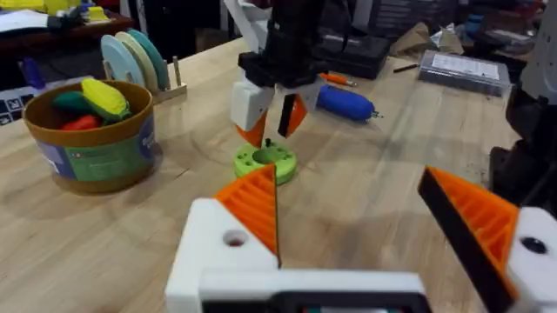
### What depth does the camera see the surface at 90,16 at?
140.4 centimetres

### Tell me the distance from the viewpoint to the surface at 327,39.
81.8 centimetres

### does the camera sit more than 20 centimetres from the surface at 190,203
yes

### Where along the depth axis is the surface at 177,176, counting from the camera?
43.5 centimetres

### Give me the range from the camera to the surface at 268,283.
10.2 centimetres

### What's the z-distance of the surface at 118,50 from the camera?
55.4 centimetres

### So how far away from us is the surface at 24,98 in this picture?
130.0 centimetres

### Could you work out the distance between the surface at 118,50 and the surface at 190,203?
33.8 centimetres

